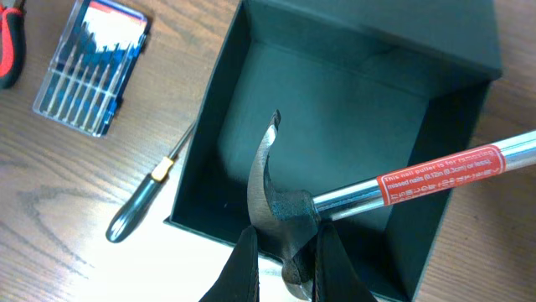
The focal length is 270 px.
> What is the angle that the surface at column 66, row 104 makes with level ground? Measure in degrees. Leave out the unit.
6
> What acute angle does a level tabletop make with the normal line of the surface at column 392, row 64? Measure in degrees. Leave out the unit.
2
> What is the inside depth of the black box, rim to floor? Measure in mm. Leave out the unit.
76
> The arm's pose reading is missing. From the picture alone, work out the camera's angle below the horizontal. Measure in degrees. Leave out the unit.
90
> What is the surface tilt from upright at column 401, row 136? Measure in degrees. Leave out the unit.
90
